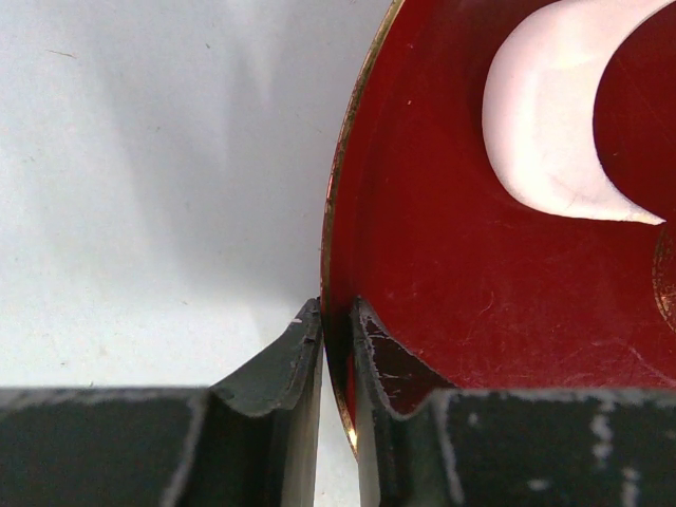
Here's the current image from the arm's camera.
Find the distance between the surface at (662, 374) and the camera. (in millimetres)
Around 162 millimetres.
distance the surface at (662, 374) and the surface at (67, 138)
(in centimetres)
Around 21.8 centimetres.
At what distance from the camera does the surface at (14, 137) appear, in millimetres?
Around 140 millimetres.
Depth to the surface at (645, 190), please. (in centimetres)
Around 14.9 centimetres.
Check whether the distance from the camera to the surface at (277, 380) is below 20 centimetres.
Yes.
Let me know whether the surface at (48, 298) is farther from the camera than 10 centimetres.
Yes.
